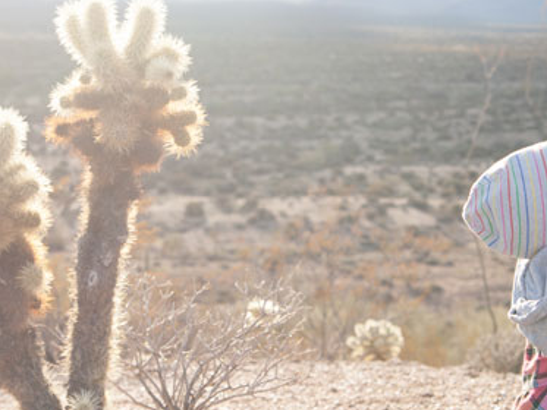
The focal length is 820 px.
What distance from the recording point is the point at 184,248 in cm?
1203

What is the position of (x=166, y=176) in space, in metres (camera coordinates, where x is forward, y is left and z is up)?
(17.28, 2.21, 0.60)

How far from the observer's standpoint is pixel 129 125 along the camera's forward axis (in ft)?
9.00

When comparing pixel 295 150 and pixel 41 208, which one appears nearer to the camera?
pixel 41 208

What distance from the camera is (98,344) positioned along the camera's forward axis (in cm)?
290

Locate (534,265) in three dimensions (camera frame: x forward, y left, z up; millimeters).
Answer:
(1922, -622, -145)

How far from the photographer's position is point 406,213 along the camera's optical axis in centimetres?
1408

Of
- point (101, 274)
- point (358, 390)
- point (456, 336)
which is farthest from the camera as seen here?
point (456, 336)

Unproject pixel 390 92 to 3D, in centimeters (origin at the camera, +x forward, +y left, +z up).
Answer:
(3147, -455, 435)

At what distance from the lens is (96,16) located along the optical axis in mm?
2926

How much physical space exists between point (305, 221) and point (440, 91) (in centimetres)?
1955

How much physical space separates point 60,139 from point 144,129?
294 millimetres

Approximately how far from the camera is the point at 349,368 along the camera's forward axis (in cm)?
470

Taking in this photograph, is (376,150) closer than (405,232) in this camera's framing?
No

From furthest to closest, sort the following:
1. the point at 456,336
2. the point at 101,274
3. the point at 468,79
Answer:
the point at 468,79 → the point at 456,336 → the point at 101,274

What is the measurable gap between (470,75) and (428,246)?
93.1 feet

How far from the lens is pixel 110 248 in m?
2.82

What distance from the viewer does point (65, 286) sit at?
7192 mm

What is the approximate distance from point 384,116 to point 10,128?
23.2 m

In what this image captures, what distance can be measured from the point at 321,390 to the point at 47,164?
14817 mm

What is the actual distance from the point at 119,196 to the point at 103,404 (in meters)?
0.71

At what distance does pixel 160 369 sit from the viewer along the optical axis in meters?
2.95

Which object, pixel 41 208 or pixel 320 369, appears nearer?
pixel 41 208
